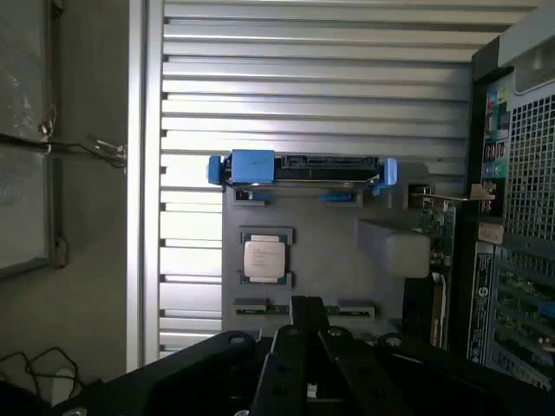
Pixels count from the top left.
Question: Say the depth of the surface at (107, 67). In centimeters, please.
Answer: 113.5 cm.

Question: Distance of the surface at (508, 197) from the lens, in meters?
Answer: 0.302 m.

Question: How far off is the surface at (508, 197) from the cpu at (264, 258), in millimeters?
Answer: 234 mm.

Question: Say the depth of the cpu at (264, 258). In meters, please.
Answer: 0.351 m.

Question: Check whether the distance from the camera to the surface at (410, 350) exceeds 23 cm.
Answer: Nope.

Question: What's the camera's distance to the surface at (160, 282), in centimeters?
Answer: 37.6 cm.

